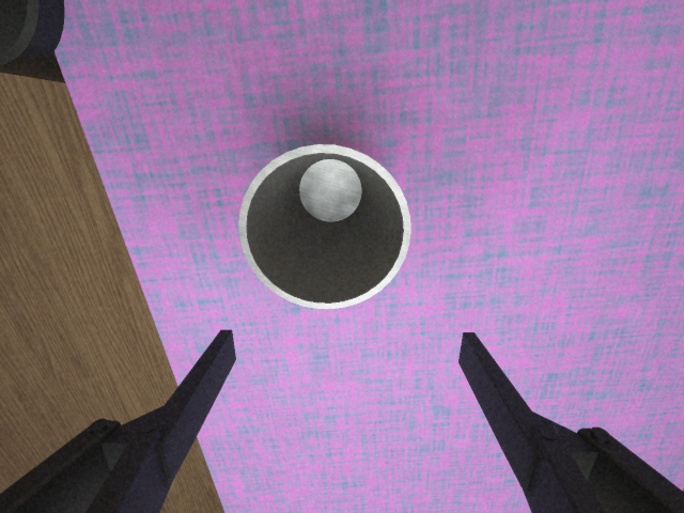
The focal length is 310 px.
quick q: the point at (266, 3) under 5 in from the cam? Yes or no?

No.

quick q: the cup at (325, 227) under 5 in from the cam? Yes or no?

No.

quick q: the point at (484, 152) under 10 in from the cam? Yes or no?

Yes.

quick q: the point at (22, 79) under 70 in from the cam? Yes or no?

Yes.

